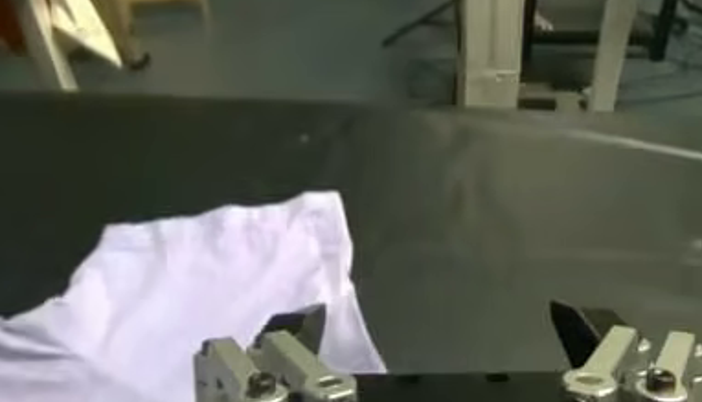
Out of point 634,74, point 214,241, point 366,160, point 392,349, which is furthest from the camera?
point 634,74

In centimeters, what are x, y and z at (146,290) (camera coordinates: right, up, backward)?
(-11.7, -5.1, -36.4)

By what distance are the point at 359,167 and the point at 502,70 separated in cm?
84.6

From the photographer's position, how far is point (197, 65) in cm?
236.6

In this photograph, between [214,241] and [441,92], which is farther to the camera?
[441,92]

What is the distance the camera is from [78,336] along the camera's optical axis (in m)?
0.343

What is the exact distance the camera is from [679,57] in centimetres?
209.7

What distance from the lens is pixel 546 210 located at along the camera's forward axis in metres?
0.388

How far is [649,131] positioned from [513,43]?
0.758m

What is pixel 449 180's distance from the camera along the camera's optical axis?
0.418 meters

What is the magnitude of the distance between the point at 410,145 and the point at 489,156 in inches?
2.36

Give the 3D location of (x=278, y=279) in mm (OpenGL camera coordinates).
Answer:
(-41, -46, -361)

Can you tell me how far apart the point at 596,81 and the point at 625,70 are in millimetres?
812

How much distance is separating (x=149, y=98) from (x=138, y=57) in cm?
195.6

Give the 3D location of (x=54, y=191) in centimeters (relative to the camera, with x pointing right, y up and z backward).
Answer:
(-20.7, 0.7, -44.7)

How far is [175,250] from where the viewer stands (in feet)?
1.273

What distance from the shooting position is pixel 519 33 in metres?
1.139

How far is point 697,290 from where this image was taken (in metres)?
0.326

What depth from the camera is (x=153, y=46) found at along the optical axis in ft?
8.207

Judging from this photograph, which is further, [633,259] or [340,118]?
[340,118]

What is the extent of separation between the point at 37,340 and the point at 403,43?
7.205ft

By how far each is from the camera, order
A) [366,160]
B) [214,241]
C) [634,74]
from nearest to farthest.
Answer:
[214,241], [366,160], [634,74]
